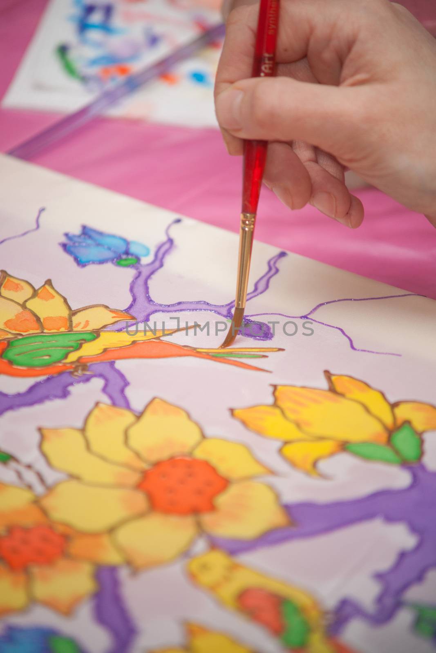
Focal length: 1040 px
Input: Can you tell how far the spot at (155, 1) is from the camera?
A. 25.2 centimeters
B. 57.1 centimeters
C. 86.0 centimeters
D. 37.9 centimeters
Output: B
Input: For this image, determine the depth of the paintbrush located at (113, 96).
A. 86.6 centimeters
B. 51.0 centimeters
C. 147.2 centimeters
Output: B
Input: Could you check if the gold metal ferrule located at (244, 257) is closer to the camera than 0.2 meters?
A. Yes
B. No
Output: B
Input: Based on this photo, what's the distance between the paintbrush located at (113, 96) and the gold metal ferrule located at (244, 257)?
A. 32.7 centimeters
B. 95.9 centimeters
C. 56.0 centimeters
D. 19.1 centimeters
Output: D
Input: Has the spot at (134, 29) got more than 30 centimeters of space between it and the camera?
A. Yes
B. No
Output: A
